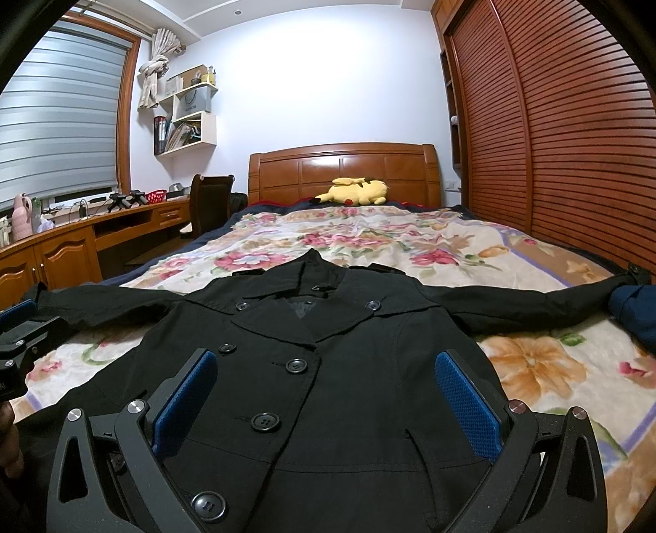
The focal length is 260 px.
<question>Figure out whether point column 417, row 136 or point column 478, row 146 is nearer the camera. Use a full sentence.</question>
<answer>When point column 478, row 146 and point column 417, row 136 are compared by distance to the camera, the closer is point column 478, row 146.</answer>
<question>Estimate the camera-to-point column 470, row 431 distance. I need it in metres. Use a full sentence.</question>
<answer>In camera coordinates, point column 470, row 431 has a depth of 0.07 metres.</answer>
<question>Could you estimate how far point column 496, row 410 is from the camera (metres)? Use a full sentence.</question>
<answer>The camera is separated from point column 496, row 410 by 0.06 metres.</answer>
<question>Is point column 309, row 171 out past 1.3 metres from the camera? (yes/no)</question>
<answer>yes</answer>
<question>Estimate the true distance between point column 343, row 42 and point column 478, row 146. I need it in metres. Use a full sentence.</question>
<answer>Taking depth into account, point column 343, row 42 and point column 478, row 146 are 1.43 metres apart.</answer>
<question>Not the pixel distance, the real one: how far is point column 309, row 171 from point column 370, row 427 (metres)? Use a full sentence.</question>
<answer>The real-world distance between point column 309, row 171 and point column 370, row 427 is approximately 1.90 metres.</answer>
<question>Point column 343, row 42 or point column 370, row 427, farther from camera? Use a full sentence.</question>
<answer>Looking at point column 343, row 42 and point column 370, row 427, the one further back is point column 343, row 42.</answer>
